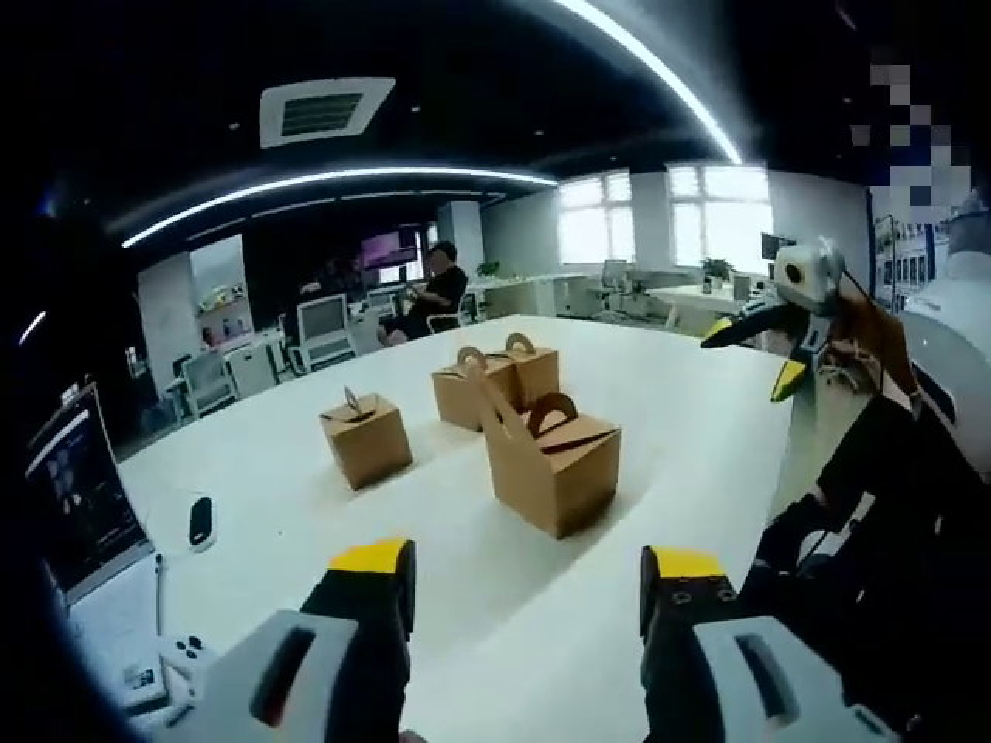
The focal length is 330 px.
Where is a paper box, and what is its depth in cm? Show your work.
Location: (456, 393)
Edges: (475, 349), (475, 429)
Apparent span = 429 − 349 = 80 px
Real span ≈ 12.6 cm
Distance from the camera = focal length × real span ÷ apparent span = 330 × 12.6 ÷ 80 = 52.0 cm
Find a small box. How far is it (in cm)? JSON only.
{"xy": [538, 375], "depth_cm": 55.6}
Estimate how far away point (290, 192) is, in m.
2.98
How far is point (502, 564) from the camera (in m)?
0.27
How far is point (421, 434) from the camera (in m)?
0.50
